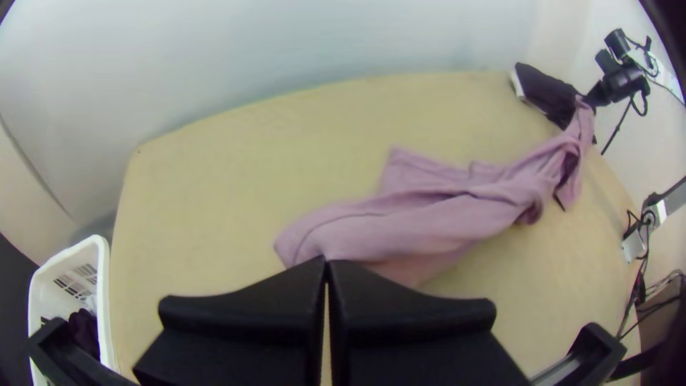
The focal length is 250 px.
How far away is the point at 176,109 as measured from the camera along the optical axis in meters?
0.449

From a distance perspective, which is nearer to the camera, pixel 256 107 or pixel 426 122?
pixel 426 122

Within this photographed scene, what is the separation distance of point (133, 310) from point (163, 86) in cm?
43.0

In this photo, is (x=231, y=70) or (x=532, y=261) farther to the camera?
(x=231, y=70)

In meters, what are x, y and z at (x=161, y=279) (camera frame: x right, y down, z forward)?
(-0.213, 0.107, 0.257)

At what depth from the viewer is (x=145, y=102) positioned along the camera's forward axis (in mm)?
400

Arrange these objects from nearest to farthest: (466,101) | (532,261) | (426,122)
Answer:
(532,261), (426,122), (466,101)

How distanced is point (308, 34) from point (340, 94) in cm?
15.8

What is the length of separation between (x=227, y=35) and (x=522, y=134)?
2.153ft

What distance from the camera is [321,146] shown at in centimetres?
38.6

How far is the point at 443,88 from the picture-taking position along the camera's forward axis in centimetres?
50.3

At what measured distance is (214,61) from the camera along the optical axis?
0.415 meters

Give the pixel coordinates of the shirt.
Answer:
(414, 222)

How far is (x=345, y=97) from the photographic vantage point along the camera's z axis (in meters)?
0.475

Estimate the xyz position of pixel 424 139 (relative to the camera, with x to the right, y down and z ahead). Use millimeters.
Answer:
(167, -100, 389)

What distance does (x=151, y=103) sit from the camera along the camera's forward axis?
0.409 meters

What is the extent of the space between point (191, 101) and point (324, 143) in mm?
323

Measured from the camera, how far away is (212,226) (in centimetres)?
30.5
